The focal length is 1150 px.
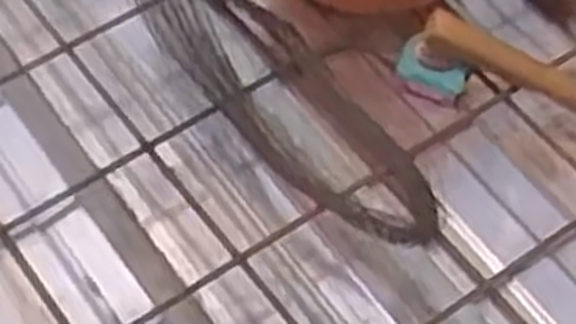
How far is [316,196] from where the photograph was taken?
1.041 metres

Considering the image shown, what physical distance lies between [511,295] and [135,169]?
1.307ft

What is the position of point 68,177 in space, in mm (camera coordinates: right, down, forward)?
(-201, 15, 1096)

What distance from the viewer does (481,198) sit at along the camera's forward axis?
40.48 inches

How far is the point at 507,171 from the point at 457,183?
0.067 metres

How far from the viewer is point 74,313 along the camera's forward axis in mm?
1001

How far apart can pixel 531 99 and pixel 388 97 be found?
14.6 centimetres

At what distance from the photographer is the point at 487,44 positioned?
3.493 ft

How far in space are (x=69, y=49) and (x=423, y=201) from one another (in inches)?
15.95

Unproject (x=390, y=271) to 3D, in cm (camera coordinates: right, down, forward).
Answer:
(9.3, 10.0, 104.3)

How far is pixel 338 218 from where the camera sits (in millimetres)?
1067

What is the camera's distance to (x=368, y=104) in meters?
1.086

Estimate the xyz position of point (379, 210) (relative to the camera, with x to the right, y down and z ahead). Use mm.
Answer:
(82, 43, 1031)

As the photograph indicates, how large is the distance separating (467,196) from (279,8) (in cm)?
27.9

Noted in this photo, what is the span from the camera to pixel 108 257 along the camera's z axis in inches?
40.70

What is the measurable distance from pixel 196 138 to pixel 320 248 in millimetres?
167

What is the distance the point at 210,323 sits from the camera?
1031mm

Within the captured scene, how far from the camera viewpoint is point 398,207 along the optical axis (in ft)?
3.371
